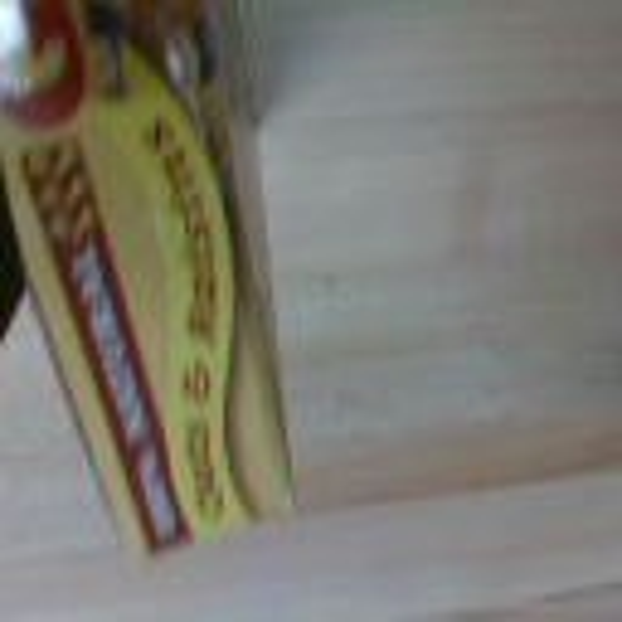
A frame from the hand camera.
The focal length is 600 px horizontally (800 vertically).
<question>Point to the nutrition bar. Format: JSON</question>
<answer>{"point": [172, 318]}</answer>
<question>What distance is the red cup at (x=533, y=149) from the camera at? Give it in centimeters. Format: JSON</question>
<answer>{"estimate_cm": null}</answer>
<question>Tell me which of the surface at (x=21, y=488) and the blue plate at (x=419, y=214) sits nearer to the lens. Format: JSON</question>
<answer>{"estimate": null}</answer>
